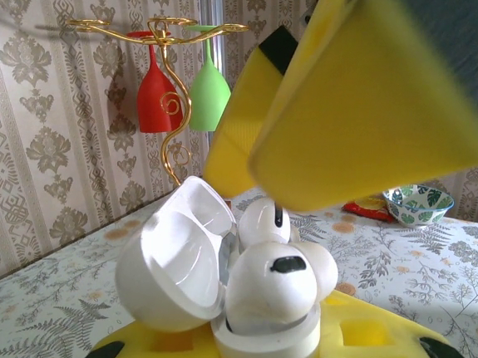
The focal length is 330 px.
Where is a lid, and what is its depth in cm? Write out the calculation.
Pixel: (173, 260)
Endpoints: (143, 225), (221, 299)
Size in the image = √((221 - 143)² + (299 - 225)²) = 108 px
Real size ≈ 2.0 cm
Distance from the camera = focal length · real size / size in the image = 330 · 2.0 / 108 = 6.1 cm
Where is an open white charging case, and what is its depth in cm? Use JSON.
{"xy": [264, 338], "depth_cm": 5.4}
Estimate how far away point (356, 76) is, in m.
0.049
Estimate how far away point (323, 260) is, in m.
0.064
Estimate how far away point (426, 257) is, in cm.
50.8
